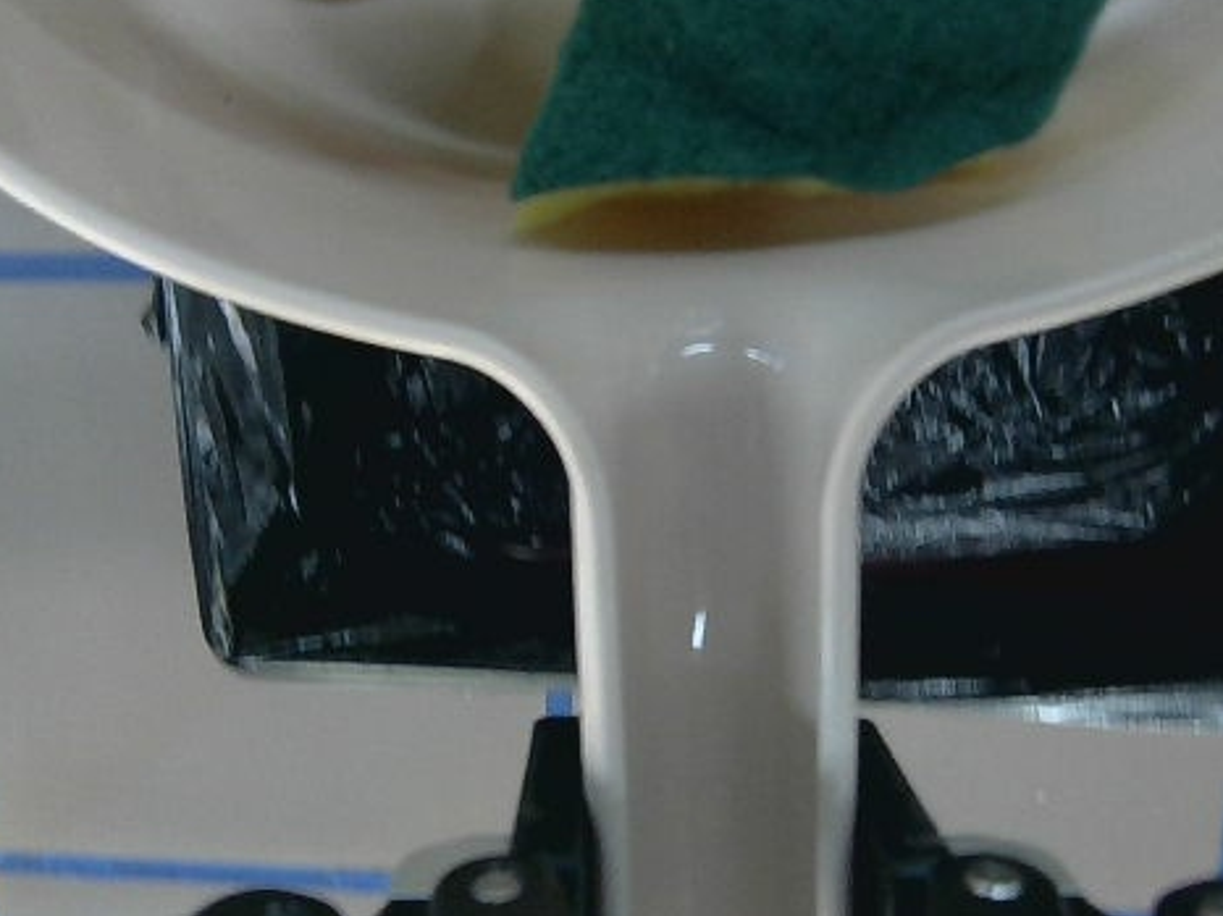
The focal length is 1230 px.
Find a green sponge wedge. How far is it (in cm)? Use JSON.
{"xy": [859, 43], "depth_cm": 14.8}
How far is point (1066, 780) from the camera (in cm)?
43.8
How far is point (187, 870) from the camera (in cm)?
48.0
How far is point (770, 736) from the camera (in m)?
0.134
